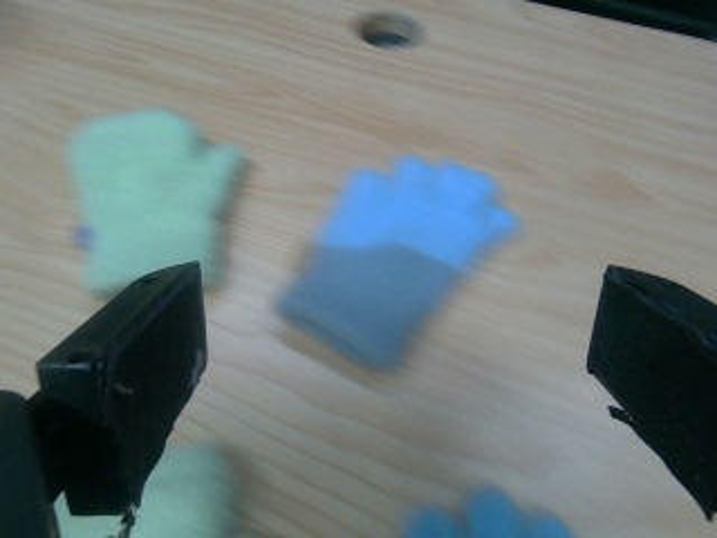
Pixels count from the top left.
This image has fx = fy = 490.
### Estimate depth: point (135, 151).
24.6 centimetres.

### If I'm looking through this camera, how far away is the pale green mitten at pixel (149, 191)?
23.6 centimetres.

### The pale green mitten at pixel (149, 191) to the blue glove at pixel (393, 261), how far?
12.4 centimetres.

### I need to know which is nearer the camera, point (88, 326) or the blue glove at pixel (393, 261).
Point (88, 326).

